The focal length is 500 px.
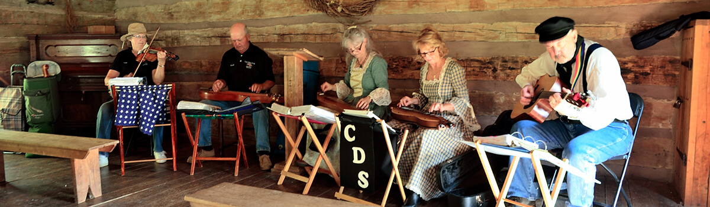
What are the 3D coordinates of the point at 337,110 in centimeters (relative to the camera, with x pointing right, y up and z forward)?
(-14, -5, 401)

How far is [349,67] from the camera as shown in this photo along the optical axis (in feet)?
14.5

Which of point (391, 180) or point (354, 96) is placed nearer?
point (391, 180)

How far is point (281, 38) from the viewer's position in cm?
530

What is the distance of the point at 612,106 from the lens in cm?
288

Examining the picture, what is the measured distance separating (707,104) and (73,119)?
6342 millimetres

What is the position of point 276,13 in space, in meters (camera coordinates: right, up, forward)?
(-0.84, 0.95, 5.31)

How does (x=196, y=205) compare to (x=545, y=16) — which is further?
(x=545, y=16)

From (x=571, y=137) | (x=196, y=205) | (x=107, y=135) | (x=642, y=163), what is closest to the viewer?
(x=196, y=205)

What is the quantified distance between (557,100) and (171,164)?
138 inches

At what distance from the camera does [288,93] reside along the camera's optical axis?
423 centimetres

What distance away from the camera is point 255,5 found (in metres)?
5.44

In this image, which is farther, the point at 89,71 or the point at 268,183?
the point at 89,71

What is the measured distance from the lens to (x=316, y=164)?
12.1 ft

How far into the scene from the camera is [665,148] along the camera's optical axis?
386 centimetres

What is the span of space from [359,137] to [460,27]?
5.21 ft

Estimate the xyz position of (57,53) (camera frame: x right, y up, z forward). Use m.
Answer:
(-3.43, 0.58, 5.78)

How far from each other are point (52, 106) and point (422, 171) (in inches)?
167

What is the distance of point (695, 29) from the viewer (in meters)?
3.27

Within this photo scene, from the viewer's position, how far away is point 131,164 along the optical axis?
479 centimetres

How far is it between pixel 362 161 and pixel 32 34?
4.91 m

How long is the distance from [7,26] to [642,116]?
6773 mm

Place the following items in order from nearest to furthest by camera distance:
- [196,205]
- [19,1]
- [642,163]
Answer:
1. [196,205]
2. [642,163]
3. [19,1]
